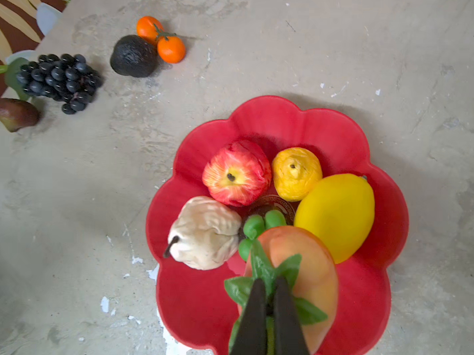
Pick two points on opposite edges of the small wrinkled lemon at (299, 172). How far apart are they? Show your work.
Actual size: about 5.0 cm
Edges: (273, 179), (320, 167)
Size in the image = sqrt((320 - 273)^2 + (179 - 167)^2) = 49 px
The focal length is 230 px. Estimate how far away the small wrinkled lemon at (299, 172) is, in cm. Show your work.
Distance from the camera = focal length * actual size / size in the image = 230 * 5.0 / 49 = 23.5 cm
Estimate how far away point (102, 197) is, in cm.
33.0
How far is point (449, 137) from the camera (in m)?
0.255
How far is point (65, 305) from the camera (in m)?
0.288
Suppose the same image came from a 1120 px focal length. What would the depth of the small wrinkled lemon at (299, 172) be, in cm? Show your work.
Distance from the camera = focal length * actual size / size in the image = 1120 * 5.0 / 49 = 114.3 cm
